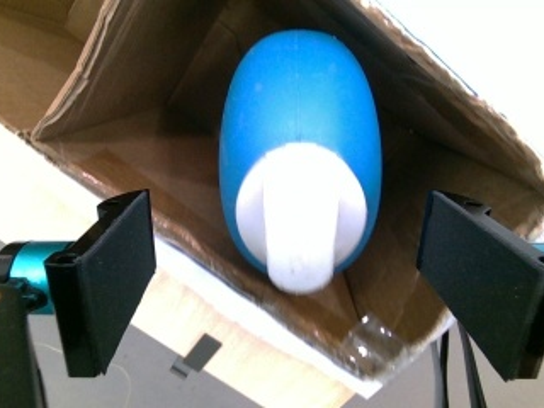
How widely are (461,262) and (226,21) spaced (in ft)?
0.765

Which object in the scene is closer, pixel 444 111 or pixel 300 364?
pixel 444 111

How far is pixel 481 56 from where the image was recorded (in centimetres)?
25.8

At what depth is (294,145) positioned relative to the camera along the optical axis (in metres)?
0.100

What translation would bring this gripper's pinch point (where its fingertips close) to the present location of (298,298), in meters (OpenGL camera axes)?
(0.006, -0.032, -0.040)

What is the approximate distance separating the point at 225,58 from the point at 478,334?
24.0 cm

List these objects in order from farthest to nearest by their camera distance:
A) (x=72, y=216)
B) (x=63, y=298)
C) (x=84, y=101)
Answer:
1. (x=72, y=216)
2. (x=84, y=101)
3. (x=63, y=298)

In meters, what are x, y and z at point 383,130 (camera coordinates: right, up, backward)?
(0.081, 0.054, -0.275)

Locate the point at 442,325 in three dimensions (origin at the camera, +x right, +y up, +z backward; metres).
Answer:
(0.061, -0.043, -0.134)

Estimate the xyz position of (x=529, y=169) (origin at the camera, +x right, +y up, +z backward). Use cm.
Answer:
(8.2, 1.1, -12.0)

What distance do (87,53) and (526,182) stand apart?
0.490 feet

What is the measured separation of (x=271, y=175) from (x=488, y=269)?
0.173 feet

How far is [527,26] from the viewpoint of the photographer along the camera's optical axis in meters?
0.251

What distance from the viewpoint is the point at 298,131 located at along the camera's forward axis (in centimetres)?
10.4

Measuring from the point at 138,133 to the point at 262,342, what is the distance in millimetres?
240

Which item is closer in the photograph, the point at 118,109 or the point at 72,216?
the point at 118,109

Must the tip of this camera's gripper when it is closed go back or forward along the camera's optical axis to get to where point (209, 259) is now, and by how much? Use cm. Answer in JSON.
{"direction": "forward", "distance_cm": 1.9}

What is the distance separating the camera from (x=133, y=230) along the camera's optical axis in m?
0.086

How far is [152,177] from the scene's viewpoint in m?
0.155

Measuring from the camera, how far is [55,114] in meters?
0.115

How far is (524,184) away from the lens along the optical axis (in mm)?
131

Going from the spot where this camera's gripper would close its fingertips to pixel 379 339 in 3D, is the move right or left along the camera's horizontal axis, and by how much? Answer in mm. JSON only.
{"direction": "right", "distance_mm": 37}

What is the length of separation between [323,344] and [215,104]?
19.6 centimetres

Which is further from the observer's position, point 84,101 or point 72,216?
point 72,216

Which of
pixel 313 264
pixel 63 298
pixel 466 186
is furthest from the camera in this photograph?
pixel 466 186

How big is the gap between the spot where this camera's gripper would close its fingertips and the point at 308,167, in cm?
2.6

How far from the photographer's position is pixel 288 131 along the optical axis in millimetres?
104
